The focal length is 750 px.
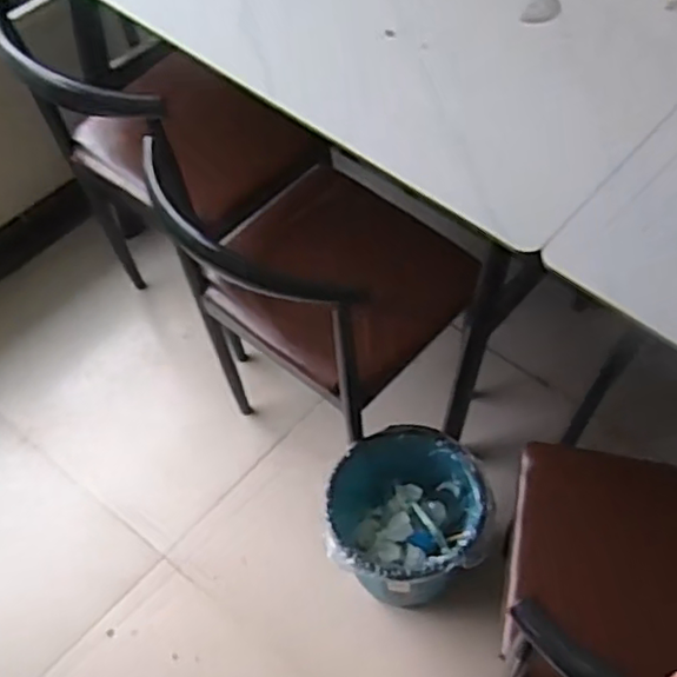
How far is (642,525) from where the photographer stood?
0.971 m

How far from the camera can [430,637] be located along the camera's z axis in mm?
1252

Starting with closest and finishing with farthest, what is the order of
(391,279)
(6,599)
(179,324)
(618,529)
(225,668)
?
(618,529) → (391,279) → (225,668) → (6,599) → (179,324)

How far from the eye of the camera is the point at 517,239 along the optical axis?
0.896 m

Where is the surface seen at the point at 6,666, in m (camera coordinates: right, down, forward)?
(-0.601, 0.604, 1.405)

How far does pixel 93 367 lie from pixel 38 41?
621mm

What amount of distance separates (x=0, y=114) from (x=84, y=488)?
747 mm

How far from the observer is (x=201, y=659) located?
129.7 cm

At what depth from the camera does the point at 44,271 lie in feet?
5.918

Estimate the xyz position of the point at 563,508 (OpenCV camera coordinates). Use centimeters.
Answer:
(31.8, 24.0, 101.1)

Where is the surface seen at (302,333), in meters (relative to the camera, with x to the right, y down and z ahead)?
(-0.054, -0.004, 1.209)

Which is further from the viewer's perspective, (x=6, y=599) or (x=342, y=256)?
(x=6, y=599)

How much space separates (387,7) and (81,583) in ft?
3.740

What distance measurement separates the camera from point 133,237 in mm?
1703

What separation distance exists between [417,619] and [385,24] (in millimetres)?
953

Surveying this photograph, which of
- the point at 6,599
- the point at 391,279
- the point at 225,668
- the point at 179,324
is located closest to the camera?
the point at 391,279

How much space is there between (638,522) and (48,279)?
1.379m

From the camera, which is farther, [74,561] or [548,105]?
[74,561]

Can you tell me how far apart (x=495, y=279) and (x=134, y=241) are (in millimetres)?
883

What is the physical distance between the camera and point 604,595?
0.973m

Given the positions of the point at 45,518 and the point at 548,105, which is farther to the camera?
the point at 45,518

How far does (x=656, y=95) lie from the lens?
1.009m

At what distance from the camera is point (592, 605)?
97.6 cm
